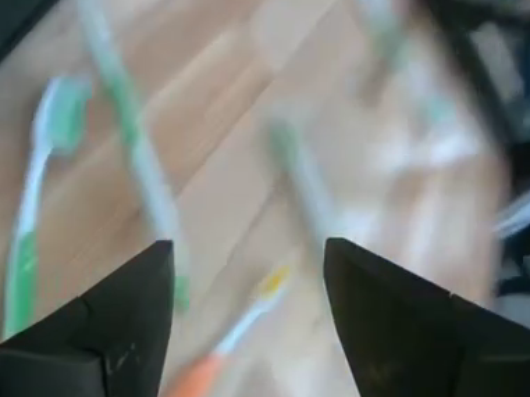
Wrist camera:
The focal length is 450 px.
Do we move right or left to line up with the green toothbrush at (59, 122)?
I'm going with left.
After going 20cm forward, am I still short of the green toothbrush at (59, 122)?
No
